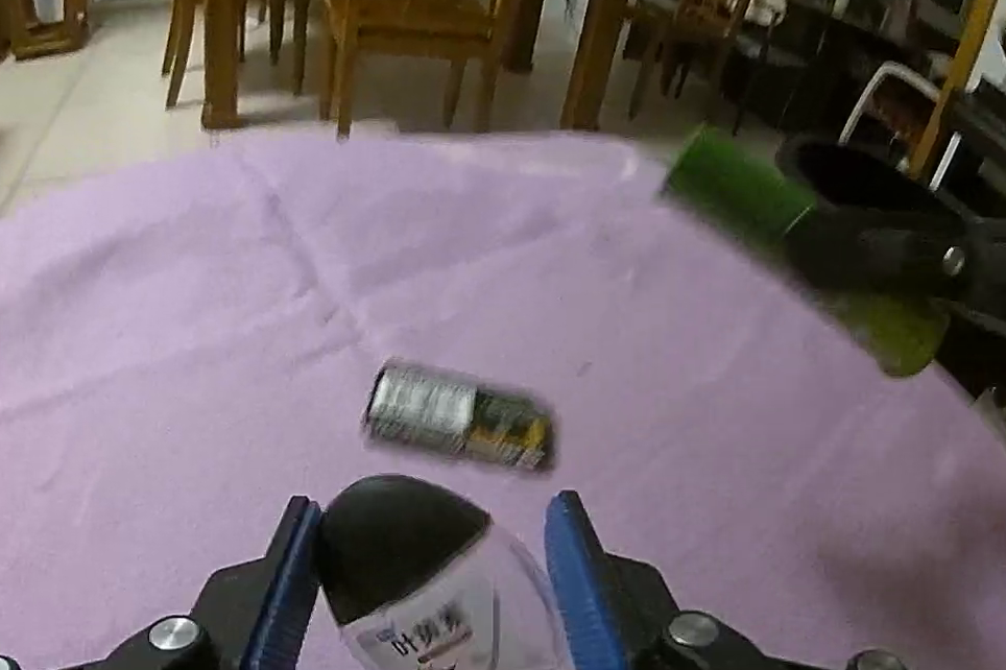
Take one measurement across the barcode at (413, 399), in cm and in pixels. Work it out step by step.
Real span ≈ 3.1 cm
Edges: (376, 390), (472, 413)
Span in pixels = √((472 − 376)² + (413 − 390)²) = 99 px
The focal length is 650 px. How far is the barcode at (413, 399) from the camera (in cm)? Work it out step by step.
Depth = focal length × real span / span in pixels = 650 × 3.1 / 99 = 20.4 cm
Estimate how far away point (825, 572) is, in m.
0.175
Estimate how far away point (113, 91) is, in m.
2.100
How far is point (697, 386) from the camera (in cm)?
23.0
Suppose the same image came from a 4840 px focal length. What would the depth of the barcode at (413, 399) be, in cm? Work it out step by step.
Depth = focal length × real span / span in pixels = 4840 × 3.1 / 99 = 151.6 cm
